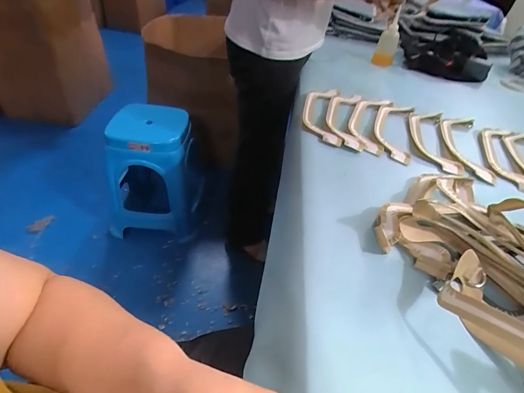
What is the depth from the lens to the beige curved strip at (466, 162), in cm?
68.3
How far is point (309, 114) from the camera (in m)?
0.708
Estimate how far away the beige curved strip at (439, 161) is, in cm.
68.4
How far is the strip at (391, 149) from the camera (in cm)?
69.7
